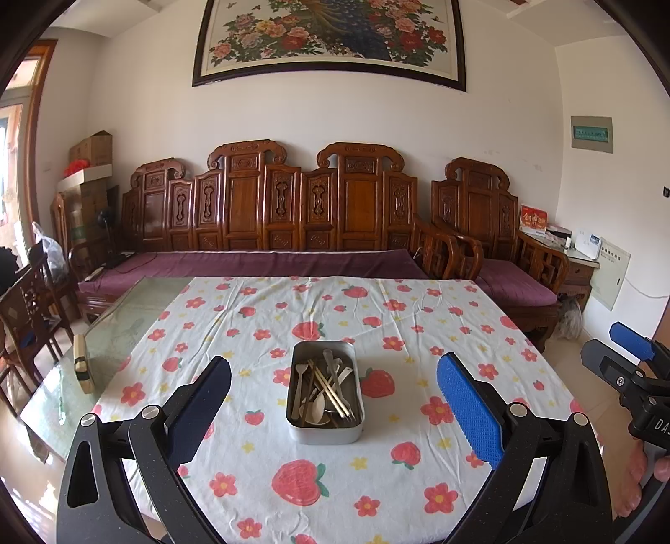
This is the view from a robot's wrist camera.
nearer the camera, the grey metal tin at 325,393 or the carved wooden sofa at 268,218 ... The grey metal tin
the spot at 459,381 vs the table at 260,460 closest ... The spot at 459,381
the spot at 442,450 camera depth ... 338 mm
